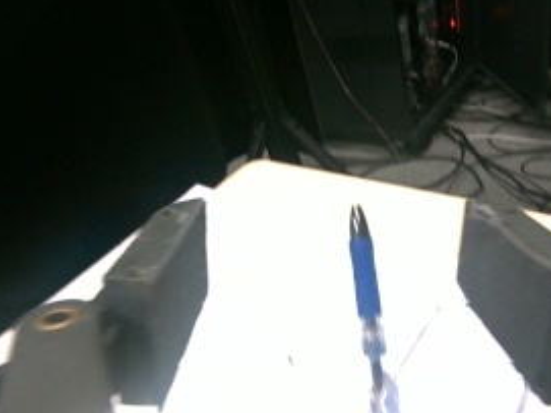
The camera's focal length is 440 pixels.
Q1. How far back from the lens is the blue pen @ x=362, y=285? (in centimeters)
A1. 20.1 cm

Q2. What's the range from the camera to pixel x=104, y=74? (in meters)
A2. 1.179 m

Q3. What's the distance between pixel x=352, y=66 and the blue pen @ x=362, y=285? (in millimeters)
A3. 1369 mm

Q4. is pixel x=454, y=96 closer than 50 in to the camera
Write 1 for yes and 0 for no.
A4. 0

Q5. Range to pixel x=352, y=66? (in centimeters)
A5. 145.5 cm

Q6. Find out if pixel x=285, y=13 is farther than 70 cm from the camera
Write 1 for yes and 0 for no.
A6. 1

